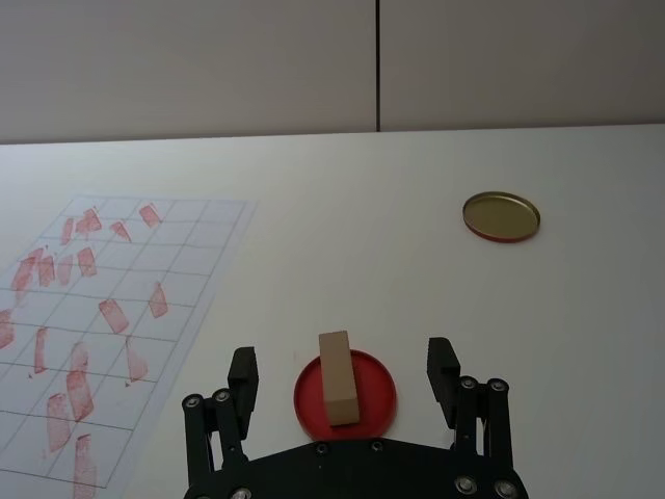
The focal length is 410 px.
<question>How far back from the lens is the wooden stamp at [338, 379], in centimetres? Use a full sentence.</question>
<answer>In camera coordinates, the wooden stamp at [338, 379] has a depth of 23.3 cm.</answer>
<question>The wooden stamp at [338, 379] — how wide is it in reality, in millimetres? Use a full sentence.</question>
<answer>The estimated width of the wooden stamp at [338, 379] is 18 mm.</answer>
